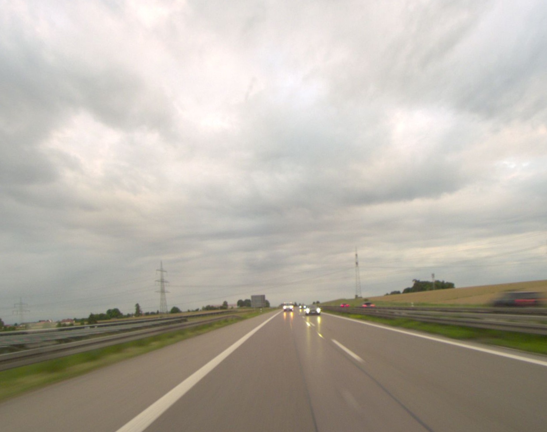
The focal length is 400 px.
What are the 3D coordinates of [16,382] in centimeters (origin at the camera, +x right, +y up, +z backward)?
(-630, -402, -941)

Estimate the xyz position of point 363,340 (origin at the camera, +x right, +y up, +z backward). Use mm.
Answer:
(3857, -5273, -16478)

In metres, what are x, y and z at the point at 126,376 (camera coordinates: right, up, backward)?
(-3.64, -3.90, -9.43)

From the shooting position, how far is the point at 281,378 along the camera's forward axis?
27.9 feet

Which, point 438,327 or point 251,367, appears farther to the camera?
point 438,327

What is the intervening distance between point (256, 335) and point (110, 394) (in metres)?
14.1

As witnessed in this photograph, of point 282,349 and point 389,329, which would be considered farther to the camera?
point 389,329

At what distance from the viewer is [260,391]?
722 centimetres

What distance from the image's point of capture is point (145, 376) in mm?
9337

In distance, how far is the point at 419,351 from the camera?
1226 cm

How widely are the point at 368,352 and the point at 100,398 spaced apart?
8.38 metres

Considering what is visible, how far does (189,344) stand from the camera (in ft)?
57.3

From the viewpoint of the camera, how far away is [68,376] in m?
9.50

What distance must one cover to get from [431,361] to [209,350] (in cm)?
826

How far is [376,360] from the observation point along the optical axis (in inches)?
415

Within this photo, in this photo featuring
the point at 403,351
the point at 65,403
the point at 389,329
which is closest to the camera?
the point at 65,403

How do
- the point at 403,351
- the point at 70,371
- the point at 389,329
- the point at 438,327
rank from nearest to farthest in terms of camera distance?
the point at 70,371 → the point at 403,351 → the point at 438,327 → the point at 389,329

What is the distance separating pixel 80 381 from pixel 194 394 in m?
3.63

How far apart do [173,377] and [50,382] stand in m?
2.69

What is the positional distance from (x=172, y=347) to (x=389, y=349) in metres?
8.89

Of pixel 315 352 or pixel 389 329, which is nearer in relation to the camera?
pixel 315 352

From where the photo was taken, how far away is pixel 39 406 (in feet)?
22.1

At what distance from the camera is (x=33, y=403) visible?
6.97 m
